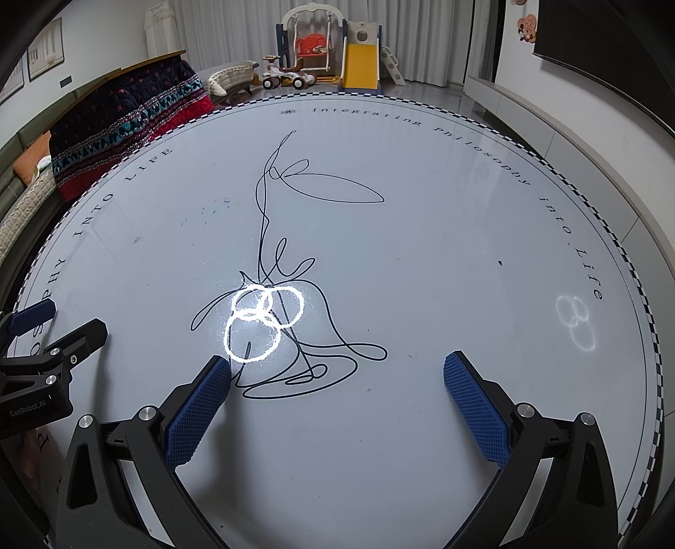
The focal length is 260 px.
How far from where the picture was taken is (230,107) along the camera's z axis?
1.254 ft

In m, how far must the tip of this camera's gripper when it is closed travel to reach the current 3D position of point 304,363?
0.02

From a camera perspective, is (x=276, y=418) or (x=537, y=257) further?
(x=537, y=257)

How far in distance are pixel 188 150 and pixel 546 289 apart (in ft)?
1.34

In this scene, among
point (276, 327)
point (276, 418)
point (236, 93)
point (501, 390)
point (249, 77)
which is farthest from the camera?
point (236, 93)

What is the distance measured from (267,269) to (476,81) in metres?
2.34

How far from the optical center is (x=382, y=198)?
18.8 cm

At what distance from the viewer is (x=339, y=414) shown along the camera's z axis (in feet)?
0.33

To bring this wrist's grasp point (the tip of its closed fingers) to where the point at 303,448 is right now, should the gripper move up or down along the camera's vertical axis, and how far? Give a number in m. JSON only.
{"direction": "down", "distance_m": 0.032}

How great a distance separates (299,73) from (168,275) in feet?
9.44

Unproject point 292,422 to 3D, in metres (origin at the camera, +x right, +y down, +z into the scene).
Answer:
(-0.019, 0.059, 0.099)

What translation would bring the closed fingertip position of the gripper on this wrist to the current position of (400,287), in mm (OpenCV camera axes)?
(33, -35, 10)

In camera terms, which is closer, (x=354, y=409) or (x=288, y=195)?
(x=354, y=409)

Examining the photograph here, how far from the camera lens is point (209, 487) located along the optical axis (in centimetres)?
7.8

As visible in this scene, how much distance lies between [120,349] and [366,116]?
379 millimetres

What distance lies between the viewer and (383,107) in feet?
1.12

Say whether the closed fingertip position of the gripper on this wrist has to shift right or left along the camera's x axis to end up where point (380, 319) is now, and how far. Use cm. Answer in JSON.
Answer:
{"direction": "right", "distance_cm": 2.0}

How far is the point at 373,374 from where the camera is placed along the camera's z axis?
11.2 centimetres

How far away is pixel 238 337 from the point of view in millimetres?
123

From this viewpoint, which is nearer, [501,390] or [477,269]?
[501,390]

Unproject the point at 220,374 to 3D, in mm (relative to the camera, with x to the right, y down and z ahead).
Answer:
(-50, 38, 98)

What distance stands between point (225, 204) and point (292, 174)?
2.52 inches

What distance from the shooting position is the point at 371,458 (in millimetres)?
89

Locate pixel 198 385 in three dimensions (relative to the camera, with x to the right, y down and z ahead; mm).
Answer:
(-51, 37, 80)

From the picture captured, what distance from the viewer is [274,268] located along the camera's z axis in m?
0.15

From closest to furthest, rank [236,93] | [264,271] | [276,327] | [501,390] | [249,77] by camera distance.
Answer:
[501,390]
[276,327]
[264,271]
[249,77]
[236,93]

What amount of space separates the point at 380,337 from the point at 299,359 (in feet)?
0.13
